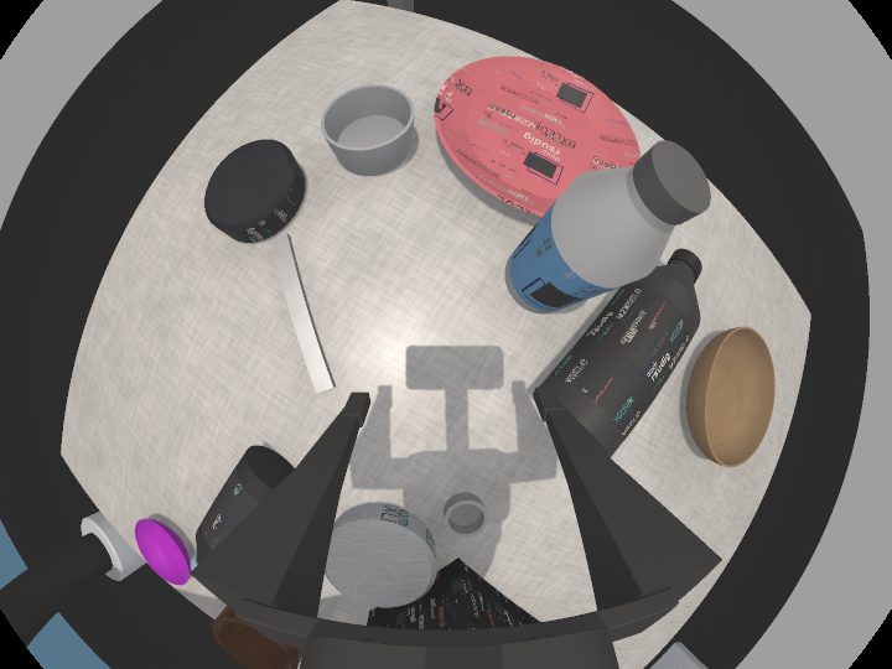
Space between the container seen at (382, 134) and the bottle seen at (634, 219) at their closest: 0.114 m
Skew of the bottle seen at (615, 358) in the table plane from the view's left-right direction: 45°
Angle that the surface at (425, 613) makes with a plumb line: 0°
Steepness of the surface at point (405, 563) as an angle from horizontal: 0°
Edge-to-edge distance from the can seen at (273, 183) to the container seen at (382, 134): 0.029 m
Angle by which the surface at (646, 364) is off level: 4°
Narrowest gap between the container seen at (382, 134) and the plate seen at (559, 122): 0.018 m
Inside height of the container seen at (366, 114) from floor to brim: 0.034 m
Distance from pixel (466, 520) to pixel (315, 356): 0.168 m
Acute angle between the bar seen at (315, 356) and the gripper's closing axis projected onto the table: 71°
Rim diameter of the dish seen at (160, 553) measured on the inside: 0.075 m
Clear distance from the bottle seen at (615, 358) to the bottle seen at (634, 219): 0.018 m
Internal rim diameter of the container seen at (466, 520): 0.026 m
